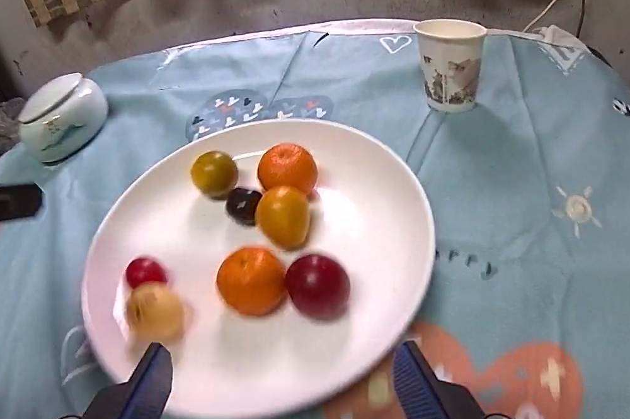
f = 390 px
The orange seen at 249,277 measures 4 centimetres across.
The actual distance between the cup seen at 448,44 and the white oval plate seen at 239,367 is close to 31 centimetres.
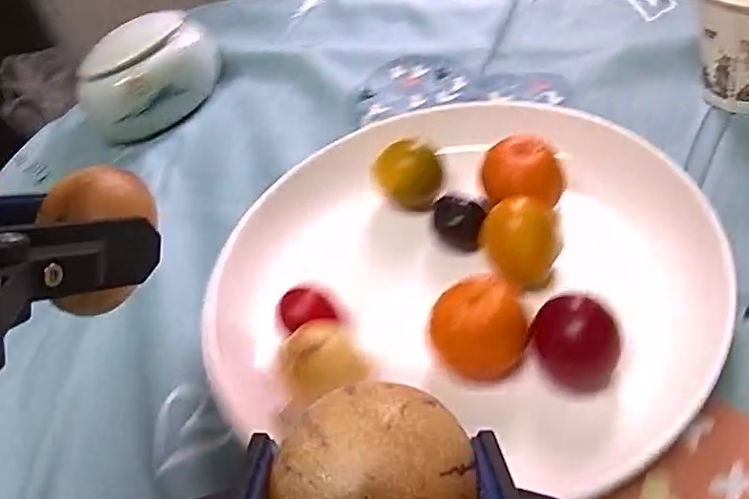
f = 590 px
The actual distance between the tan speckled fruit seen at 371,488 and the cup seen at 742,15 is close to 36 centimetres.
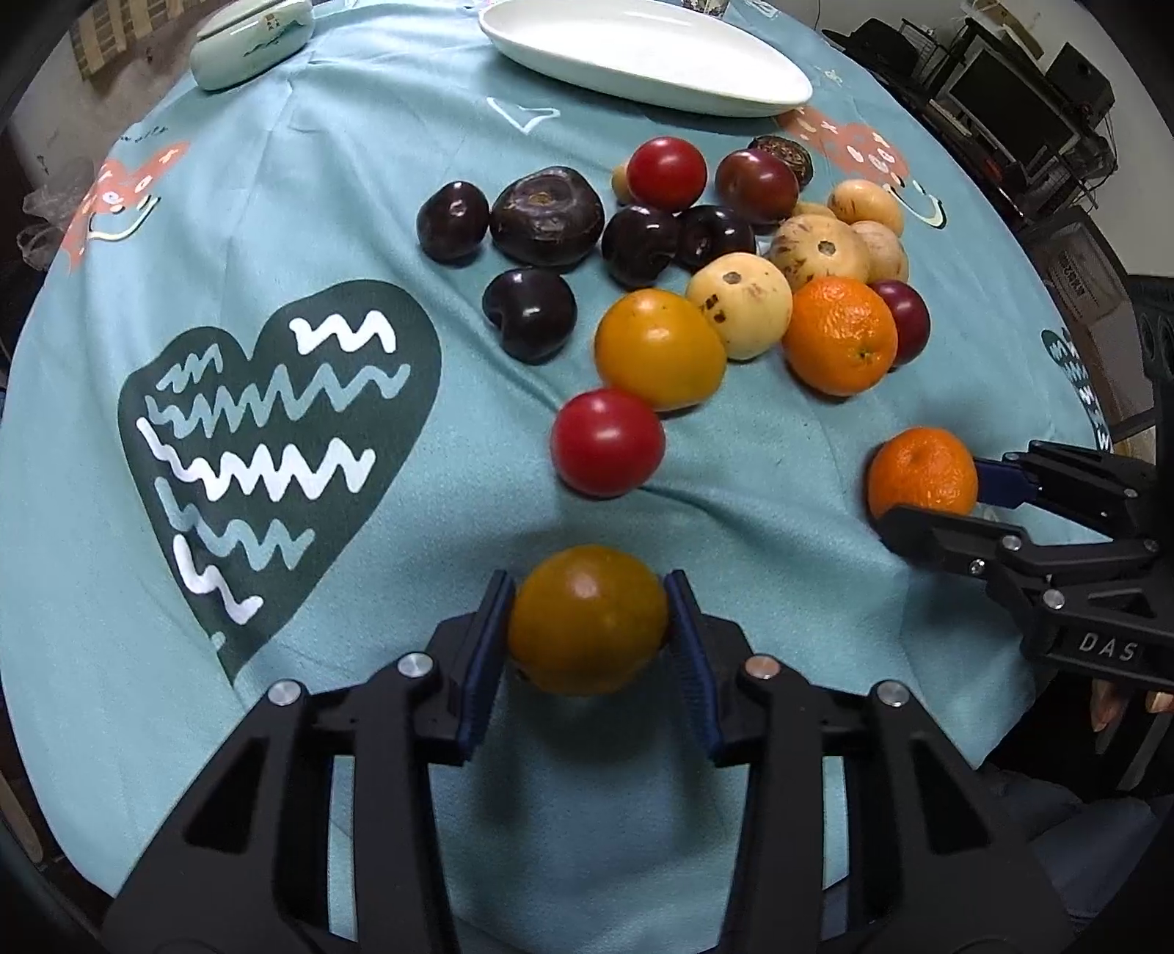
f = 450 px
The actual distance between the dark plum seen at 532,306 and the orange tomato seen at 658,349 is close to 4 centimetres.
